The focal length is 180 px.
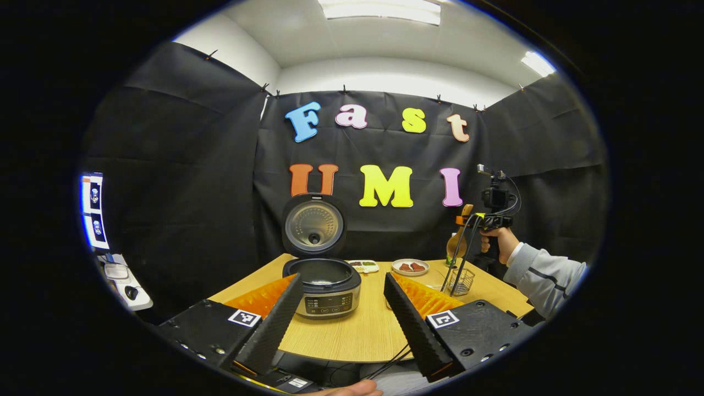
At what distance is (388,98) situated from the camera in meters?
1.113

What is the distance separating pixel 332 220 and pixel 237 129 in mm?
922

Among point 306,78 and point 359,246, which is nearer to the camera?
point 359,246

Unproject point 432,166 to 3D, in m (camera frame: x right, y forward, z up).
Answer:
(0.549, 1.088, 0.263)

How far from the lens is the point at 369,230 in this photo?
1067 millimetres

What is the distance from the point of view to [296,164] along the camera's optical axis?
109.5cm

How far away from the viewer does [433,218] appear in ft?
3.465

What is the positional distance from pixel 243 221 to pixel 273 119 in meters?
0.853

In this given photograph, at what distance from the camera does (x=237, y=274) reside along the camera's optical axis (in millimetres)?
835

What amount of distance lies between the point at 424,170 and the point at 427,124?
42.8cm

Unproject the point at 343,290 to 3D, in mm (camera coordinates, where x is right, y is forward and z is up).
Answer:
(-20, 379, -254)

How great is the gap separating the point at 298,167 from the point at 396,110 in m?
0.855

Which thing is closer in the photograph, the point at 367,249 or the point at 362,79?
the point at 367,249

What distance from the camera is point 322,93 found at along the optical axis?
43.83 inches

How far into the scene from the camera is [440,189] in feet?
3.491

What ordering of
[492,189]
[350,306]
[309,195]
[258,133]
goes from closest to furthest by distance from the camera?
[492,189] → [350,306] → [309,195] → [258,133]

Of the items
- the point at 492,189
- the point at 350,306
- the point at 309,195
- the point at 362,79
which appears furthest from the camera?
the point at 362,79

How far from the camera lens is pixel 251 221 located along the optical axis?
3.272 feet

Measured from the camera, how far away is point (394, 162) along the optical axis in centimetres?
111.1

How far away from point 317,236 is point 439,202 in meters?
0.858

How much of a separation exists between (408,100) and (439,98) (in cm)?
32.1

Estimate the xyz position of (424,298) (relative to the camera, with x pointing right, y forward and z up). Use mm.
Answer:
(50, 94, -76)

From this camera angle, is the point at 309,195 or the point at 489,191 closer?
the point at 489,191
